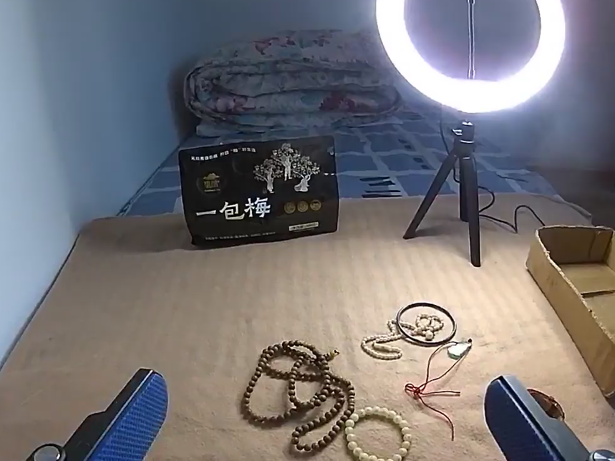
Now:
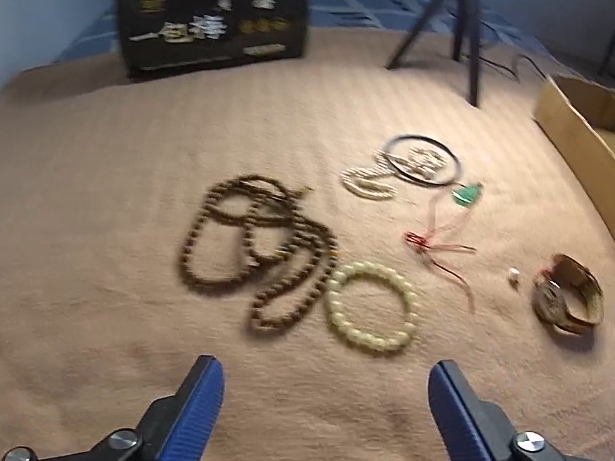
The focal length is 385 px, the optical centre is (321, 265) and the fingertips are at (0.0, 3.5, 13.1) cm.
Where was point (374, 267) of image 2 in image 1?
[380, 410]
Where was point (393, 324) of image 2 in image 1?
[392, 449]
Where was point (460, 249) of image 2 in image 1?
[448, 393]
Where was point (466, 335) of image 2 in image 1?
[447, 456]
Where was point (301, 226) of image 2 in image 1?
[329, 381]
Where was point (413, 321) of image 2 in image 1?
[406, 447]
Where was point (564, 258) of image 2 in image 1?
[533, 392]
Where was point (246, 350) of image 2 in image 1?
out of view
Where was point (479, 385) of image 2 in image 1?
out of view
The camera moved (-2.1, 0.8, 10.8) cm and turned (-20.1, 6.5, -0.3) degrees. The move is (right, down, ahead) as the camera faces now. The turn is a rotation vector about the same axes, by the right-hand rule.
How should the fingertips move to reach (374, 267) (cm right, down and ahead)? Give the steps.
Same point in image 1: (380, 410)
Lens distortion: too large to triangulate
Depth by eye ≈ 25.0 cm
Right of the camera = (x - centre x) × depth / focal length = (374 - 321) × 25.0 / 385 = 3.4 cm
Down from the camera = (y - centre y) × depth / focal length = (267 - 265) × 25.0 / 385 = 0.1 cm
From the fingertips = (right, down, depth) - fingertips = (3.4, 0.1, 25.0) - (0.0, 3.5, 13.1) = (3.4, -3.4, 11.9) cm
Between the fingers? no
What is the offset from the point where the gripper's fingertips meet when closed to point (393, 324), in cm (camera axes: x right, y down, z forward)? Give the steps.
Same point in image 1: (392, 449)
Lens distortion: too large to triangulate
Depth by eye ≈ 23.2 cm
Right of the camera = (x - centre x) × depth / focal length = (393 - 321) × 23.2 / 385 = 4.3 cm
Down from the camera = (y - centre y) × depth / focal length = (324 - 265) × 23.2 / 385 = 3.6 cm
From the fingertips = (right, down, depth) - fingertips = (4.3, 3.6, 23.2) - (0.0, 3.5, 13.1) = (4.3, 0.1, 10.1) cm
Between the fingers? no
